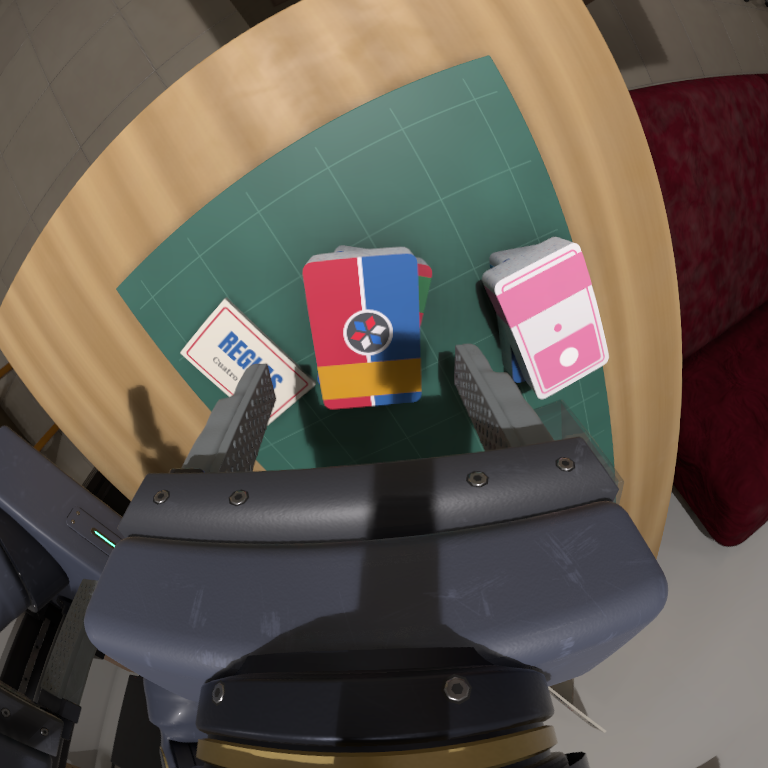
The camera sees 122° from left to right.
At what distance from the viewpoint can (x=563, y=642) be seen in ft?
0.13

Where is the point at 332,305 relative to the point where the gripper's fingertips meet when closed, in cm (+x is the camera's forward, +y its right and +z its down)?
(1.9, -1.7, -3.5)

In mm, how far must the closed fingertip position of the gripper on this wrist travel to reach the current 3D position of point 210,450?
80

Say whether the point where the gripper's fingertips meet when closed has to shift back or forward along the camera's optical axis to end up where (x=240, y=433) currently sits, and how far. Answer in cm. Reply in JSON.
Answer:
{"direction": "back", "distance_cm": 4.6}

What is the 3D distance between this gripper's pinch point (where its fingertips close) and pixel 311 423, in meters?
0.13

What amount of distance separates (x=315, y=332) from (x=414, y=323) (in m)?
0.05

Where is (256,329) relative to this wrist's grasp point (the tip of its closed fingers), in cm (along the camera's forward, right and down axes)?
(6.6, -7.6, -3.1)

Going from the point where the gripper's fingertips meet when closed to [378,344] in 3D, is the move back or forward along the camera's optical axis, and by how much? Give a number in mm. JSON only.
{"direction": "forward", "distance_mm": 31}

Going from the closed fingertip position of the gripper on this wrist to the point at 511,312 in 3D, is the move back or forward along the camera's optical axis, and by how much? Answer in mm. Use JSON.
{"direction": "forward", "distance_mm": 25}

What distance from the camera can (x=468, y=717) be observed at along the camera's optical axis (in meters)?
0.03

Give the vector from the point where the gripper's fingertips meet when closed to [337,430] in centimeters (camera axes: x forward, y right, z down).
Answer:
(11.6, -2.7, 4.2)

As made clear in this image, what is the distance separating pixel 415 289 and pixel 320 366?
0.222ft

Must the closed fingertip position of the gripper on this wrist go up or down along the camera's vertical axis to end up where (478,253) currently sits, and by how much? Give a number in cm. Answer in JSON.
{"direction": "up", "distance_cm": 7.9}

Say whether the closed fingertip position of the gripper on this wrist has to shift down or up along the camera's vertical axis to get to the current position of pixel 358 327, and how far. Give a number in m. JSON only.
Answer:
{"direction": "up", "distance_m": 0.025}

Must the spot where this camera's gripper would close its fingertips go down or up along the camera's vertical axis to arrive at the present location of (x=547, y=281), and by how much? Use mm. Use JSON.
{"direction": "up", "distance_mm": 52}

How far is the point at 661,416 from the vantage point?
12.28 inches

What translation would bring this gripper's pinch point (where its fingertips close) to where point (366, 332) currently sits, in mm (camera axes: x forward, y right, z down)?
(27, 0, -22)

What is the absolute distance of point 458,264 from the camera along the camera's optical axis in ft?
0.72

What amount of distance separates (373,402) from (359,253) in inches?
3.41

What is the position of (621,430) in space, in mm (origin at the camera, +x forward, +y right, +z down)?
(315, 247, 48)
